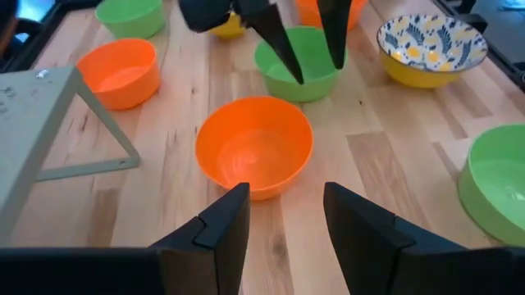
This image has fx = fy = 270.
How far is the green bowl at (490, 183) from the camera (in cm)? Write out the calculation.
Real span ≈ 9.5 cm
Edges: (491, 129), (491, 234)
Apparent span = 234 − 129 = 105 px
Depth = focal length × real span ÷ apparent span = 270 × 9.5 ÷ 105 = 24.4 cm
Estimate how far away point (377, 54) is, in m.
0.394
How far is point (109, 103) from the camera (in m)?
0.356
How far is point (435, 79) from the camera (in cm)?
29.8
